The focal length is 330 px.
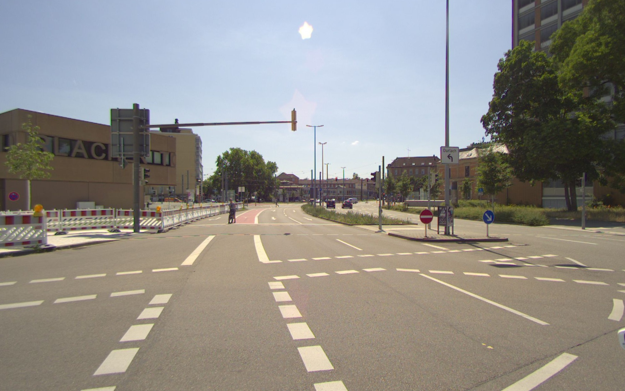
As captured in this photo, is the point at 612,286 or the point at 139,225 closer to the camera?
the point at 612,286

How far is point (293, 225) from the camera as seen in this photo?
1883 cm

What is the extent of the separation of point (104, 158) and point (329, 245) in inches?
996

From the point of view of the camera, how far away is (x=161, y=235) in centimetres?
1337

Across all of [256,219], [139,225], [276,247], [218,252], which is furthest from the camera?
[256,219]

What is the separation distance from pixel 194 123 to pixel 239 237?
7635 mm

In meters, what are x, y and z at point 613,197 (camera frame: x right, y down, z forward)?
(33.70, 0.18, 37.67)

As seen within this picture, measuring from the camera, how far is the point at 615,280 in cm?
666

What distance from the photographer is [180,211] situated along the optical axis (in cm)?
2219

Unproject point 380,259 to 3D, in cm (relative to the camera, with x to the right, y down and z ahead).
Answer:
(171, 155, 839)

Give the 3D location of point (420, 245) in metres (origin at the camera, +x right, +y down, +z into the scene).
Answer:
(3.69, 1.65, 11.42)

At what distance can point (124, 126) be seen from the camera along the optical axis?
1690 centimetres

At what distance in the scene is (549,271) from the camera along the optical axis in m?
7.39

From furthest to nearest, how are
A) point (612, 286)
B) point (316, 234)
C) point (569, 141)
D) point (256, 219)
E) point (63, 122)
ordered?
point (569, 141) > point (63, 122) > point (256, 219) > point (316, 234) > point (612, 286)

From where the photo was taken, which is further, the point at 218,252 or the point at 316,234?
the point at 316,234

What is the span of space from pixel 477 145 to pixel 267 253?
27618 millimetres

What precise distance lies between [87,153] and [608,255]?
3234cm

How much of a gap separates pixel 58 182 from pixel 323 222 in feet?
66.4

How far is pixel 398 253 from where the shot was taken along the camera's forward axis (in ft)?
30.9

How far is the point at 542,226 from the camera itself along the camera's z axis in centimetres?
2174

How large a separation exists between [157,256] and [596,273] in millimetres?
10332

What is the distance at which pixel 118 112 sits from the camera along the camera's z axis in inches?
667

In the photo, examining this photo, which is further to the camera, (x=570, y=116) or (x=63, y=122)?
(x=570, y=116)
